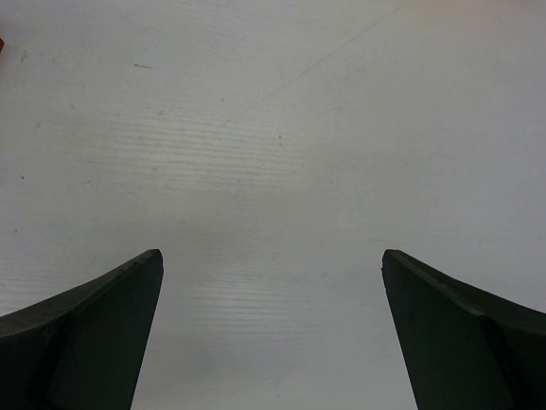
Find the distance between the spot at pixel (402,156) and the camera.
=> 273 millimeters
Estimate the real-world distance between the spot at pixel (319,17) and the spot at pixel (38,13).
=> 169 millimeters
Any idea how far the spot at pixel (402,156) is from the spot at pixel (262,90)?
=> 114 millimeters
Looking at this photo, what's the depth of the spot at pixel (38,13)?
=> 204 millimeters
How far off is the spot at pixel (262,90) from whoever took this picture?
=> 241 millimeters
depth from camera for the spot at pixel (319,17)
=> 251 millimeters
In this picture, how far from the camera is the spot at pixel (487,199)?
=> 296 millimeters
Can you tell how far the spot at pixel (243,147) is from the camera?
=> 239 millimeters
